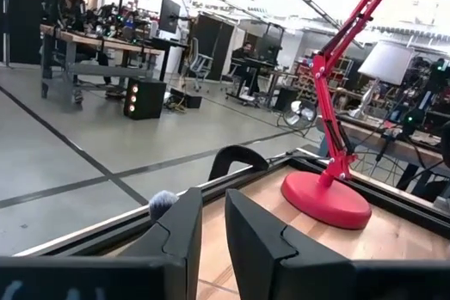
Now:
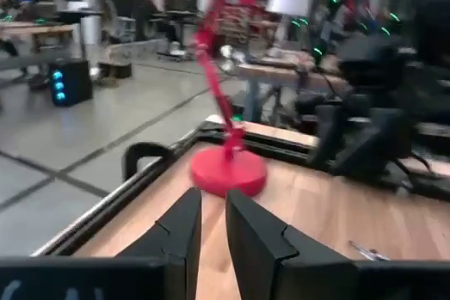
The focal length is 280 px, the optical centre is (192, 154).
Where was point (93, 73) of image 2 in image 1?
[166, 96]
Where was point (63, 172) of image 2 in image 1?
[116, 176]
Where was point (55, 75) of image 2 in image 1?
[134, 88]
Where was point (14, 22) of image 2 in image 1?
[113, 38]
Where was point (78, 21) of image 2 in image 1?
[165, 49]
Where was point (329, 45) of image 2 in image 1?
[425, 115]
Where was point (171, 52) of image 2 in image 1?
[240, 95]
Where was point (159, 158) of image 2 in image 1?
[250, 167]
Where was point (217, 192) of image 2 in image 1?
[310, 213]
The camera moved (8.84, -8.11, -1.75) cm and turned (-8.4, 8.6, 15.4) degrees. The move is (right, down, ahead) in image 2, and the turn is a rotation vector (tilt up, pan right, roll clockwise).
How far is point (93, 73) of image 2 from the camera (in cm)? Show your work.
Match in image 1: (166, 96)
Lens distortion: small
Without the rotation = (166, 96) rotated by (8.4, -8.6, -15.4) degrees = (100, 65)
Shift in y = 65 - 73 = -8 px, too small to triangulate
Depth by eye: about 396.8 cm
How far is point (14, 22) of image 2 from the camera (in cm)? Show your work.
Match in image 1: (113, 38)
Lens distortion: small
Without the rotation = (113, 38) rotated by (8.4, -8.6, -15.4) degrees = (19, 13)
Shift in y = 13 - 22 = -9 px, too small to triangulate
Depth by eye: about 304.7 cm
